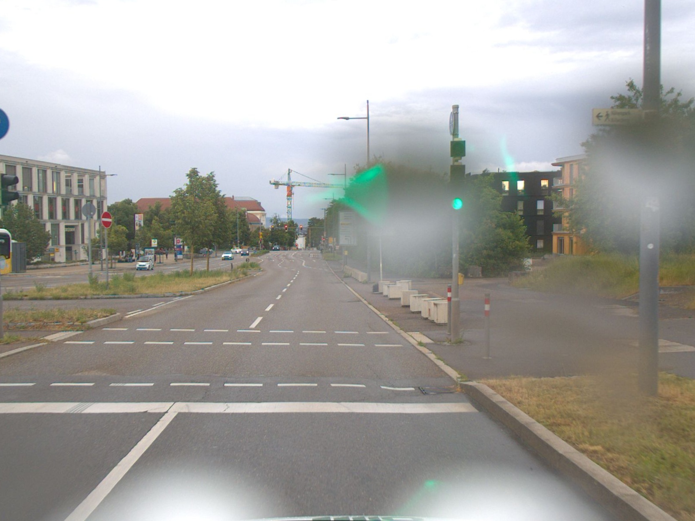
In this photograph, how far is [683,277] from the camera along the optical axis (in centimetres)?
2379

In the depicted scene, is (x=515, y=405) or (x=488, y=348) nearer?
(x=515, y=405)

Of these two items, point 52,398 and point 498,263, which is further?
point 498,263

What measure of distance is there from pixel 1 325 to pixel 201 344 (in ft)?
16.5

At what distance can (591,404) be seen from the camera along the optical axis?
700 cm

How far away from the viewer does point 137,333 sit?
1393cm

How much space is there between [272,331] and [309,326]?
1.46 m

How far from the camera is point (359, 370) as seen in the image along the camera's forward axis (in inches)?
387

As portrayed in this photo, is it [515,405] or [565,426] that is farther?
[515,405]

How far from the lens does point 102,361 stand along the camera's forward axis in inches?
402

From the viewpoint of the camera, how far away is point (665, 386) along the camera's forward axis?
7751 millimetres

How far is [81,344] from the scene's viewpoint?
12087 millimetres

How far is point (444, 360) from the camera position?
35.5ft

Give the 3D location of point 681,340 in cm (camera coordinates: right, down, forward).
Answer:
(578, 131, 1229)

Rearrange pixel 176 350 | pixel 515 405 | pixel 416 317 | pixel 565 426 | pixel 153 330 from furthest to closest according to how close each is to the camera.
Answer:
pixel 416 317, pixel 153 330, pixel 176 350, pixel 515 405, pixel 565 426

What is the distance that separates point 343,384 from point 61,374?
3.62 meters

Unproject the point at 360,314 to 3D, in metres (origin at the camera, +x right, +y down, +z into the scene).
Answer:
(0.37, 1.49, 20.19)

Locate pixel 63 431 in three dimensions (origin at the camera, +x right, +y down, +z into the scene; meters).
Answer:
(-2.54, 1.46, 6.22)

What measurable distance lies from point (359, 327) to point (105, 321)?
570 cm

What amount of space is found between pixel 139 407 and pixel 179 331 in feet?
24.6

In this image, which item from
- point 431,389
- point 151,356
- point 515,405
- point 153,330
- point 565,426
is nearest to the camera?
point 565,426

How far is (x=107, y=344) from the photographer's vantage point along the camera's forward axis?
39.8 ft

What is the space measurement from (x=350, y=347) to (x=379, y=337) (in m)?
1.96
